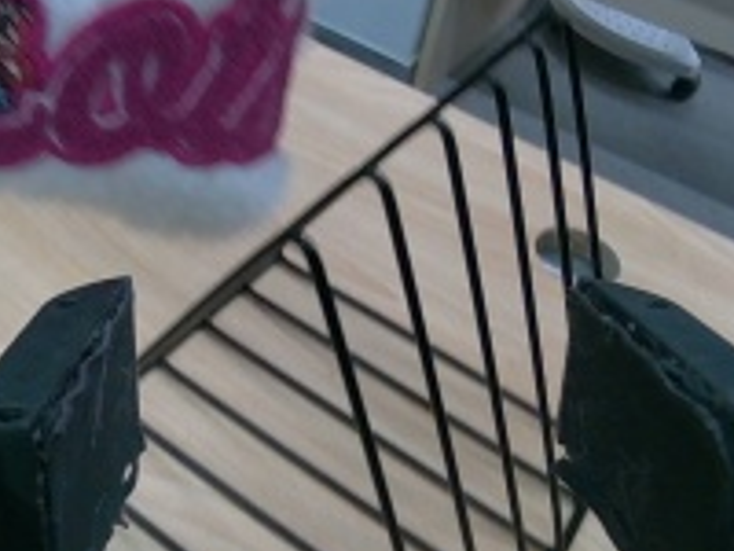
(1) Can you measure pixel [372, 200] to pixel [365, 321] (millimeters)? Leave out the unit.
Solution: 96
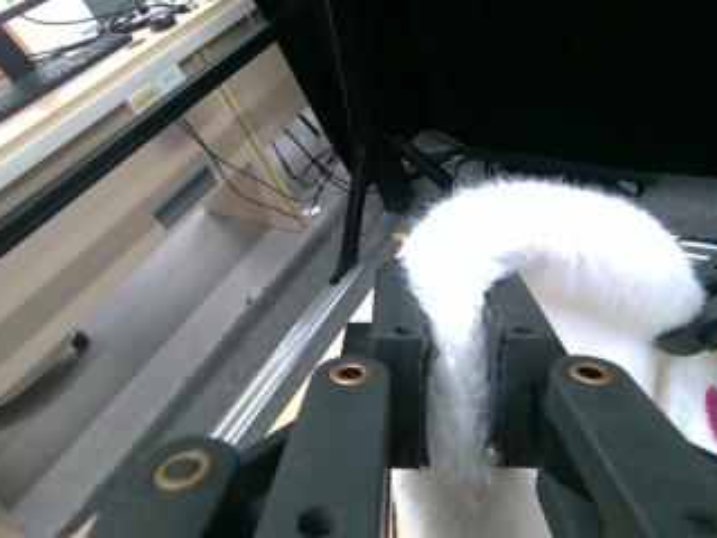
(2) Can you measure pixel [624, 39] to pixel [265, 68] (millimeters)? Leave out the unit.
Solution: 1017
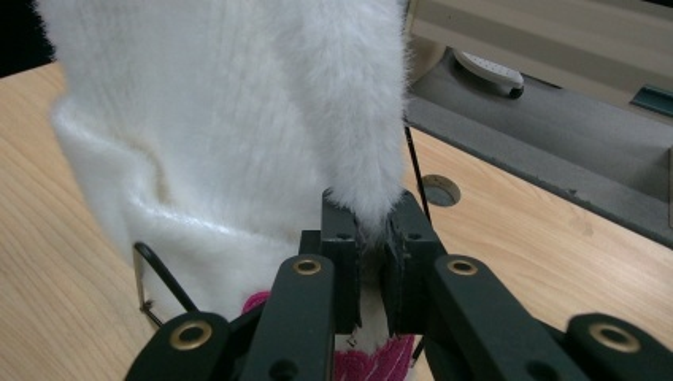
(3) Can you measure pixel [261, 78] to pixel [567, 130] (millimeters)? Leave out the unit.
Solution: 1782
